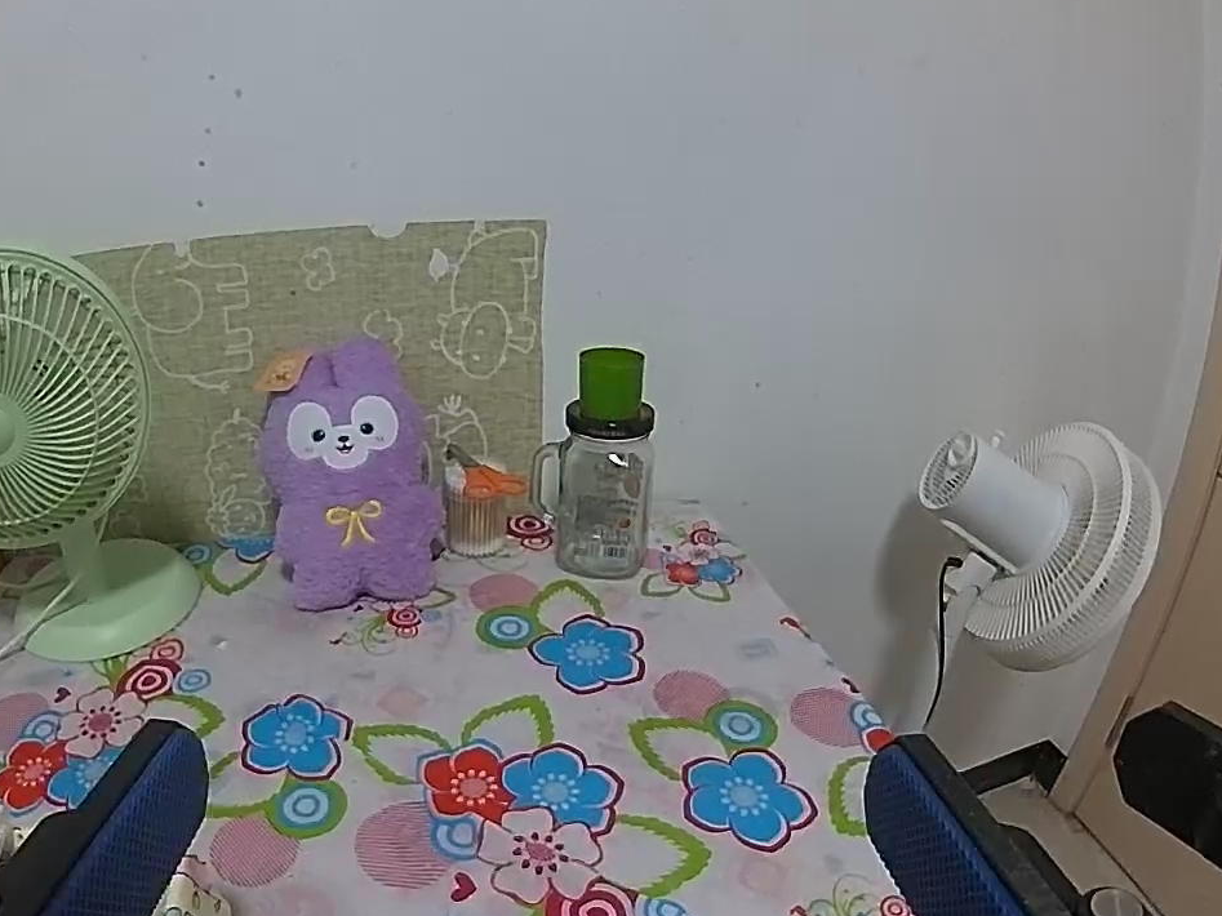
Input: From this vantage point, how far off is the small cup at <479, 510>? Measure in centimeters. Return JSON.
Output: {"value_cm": 69}
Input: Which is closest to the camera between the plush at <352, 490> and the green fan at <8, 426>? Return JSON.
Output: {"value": "green fan"}
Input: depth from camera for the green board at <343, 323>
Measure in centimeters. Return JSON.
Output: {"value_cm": 68}
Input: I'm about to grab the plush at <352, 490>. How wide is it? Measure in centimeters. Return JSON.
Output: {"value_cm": 13}
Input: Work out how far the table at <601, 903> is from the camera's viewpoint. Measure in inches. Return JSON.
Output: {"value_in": 15}
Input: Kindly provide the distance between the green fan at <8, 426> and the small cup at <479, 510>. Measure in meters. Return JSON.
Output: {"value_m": 0.39}
